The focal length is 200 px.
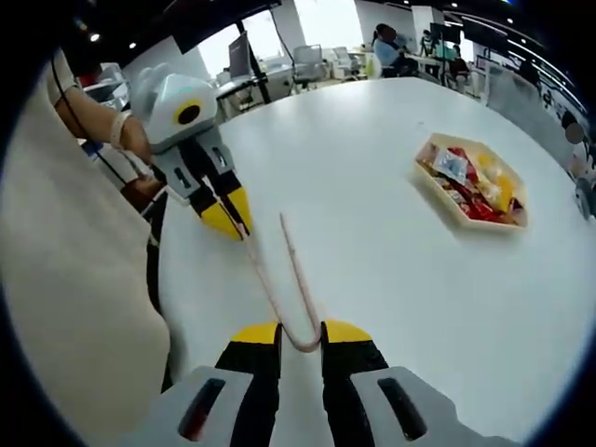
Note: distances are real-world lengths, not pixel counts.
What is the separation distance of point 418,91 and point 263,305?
84.0 cm

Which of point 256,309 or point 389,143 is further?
point 389,143

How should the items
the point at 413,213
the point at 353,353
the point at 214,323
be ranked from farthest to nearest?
the point at 413,213 → the point at 214,323 → the point at 353,353

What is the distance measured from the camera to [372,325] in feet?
0.506

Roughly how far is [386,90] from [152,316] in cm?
85.9

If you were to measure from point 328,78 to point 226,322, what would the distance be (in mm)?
5102

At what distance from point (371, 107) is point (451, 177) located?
0.346 metres

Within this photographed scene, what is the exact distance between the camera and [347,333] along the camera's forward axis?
8.9 cm

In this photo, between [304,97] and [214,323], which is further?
[304,97]

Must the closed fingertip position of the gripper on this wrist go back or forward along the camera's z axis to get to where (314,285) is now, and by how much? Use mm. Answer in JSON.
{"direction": "forward", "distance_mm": 63}

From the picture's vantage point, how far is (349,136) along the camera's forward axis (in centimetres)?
34.8

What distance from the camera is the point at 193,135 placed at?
167 mm

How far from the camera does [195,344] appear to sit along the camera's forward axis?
17.1 cm

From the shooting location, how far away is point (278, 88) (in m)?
2.110

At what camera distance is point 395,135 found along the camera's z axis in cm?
32.7

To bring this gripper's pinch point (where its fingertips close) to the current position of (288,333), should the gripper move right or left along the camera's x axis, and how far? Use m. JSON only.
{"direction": "left", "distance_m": 0.024}

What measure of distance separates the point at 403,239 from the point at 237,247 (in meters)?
0.199

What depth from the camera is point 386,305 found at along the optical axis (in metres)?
0.161

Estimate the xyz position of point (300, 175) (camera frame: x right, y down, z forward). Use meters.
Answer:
(-0.003, -0.086, 0.300)

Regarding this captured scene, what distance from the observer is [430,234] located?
192mm

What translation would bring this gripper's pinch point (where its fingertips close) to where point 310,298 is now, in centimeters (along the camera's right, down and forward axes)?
(-0.3, 1.1, 5.6)

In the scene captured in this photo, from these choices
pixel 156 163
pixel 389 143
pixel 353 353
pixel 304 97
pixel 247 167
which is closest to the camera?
pixel 353 353

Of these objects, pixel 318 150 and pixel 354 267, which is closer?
pixel 354 267

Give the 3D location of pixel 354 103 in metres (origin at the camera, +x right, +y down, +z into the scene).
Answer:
(0.150, -0.363, 0.466)

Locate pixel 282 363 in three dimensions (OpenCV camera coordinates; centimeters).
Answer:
(-1.8, 12.1, 14.9)

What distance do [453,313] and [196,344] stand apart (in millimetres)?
273

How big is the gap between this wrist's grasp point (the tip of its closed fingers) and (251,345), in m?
0.062
